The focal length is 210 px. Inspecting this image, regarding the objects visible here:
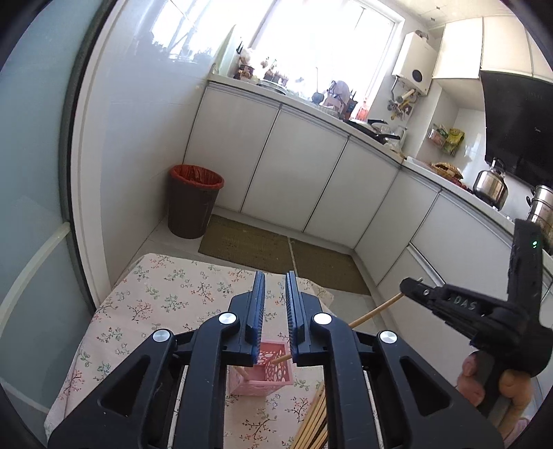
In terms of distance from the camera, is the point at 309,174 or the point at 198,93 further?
the point at 309,174

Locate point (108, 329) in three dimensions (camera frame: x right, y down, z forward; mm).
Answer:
(-302, 186, 257)

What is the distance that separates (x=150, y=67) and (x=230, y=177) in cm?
76.1

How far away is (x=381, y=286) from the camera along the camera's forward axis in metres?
1.038

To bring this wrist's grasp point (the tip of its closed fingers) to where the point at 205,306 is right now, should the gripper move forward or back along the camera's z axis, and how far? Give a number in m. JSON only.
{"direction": "forward", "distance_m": 0.280}

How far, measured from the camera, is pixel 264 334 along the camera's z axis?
408 mm

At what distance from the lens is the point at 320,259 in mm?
1279

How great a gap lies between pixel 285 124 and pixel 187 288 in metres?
0.886

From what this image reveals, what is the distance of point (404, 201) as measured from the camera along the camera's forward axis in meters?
1.037

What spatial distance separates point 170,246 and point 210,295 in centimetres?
55.9

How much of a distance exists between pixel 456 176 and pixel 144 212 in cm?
177.3

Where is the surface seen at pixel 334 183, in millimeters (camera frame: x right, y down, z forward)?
(327, -238, 1158)

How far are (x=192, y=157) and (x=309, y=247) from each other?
0.884 meters

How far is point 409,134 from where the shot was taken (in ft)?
4.600

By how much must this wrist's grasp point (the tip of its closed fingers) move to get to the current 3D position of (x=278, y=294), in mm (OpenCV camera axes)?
(5, 138, 387)

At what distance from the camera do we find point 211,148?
40.24 inches

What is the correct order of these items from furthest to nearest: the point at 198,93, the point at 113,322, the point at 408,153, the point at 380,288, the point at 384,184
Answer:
1. the point at 408,153
2. the point at 384,184
3. the point at 380,288
4. the point at 198,93
5. the point at 113,322

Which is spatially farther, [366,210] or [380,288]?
[366,210]

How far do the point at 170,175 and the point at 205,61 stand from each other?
21.44 inches

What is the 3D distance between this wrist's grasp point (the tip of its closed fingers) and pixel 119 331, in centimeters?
34.9

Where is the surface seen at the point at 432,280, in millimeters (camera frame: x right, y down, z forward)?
(676, 236, 722)

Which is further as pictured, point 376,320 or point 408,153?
point 408,153

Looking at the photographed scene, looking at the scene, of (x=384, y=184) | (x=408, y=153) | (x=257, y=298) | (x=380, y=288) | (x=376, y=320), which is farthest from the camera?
(x=408, y=153)

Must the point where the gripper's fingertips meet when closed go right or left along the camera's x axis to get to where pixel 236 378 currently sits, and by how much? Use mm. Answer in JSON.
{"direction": "left", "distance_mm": 58}

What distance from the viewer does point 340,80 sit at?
1.125m

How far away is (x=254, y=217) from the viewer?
4.094ft

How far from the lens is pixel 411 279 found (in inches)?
7.21
